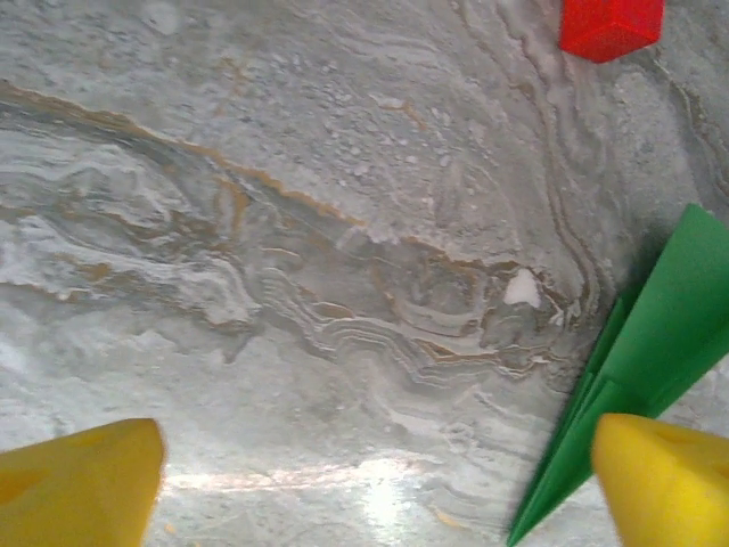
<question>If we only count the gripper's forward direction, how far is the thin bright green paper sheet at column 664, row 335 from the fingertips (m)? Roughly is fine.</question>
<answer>Around 0.13m.</answer>
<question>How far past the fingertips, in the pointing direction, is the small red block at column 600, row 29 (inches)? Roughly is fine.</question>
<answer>Around 6in.</answer>
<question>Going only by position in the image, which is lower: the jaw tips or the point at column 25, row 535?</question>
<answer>The point at column 25, row 535.</answer>
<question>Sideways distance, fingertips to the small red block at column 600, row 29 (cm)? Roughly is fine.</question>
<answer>Right 9cm.</answer>
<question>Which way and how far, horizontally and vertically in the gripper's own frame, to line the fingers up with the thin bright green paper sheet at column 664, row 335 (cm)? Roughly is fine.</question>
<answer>Right 15cm / down 6cm.</answer>
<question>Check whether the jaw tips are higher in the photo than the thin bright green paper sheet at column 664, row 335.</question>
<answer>No.</answer>
